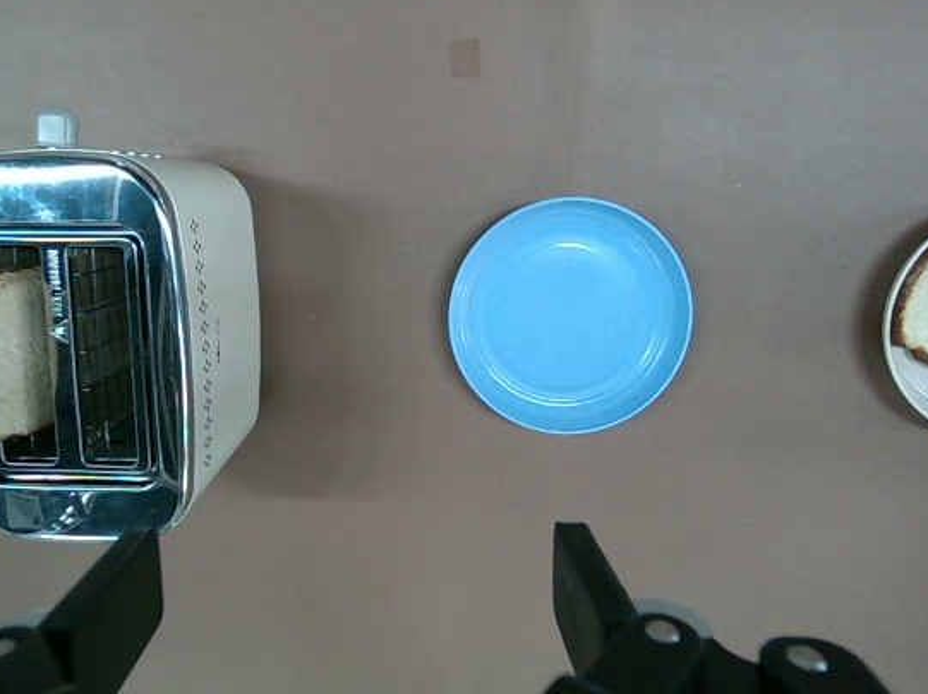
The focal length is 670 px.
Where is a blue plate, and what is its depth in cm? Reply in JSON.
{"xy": [572, 295], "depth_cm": 55.6}
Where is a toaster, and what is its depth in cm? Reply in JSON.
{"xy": [136, 239], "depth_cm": 39.1}
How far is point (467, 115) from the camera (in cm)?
54.4
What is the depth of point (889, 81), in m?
0.52
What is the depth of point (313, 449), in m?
0.60
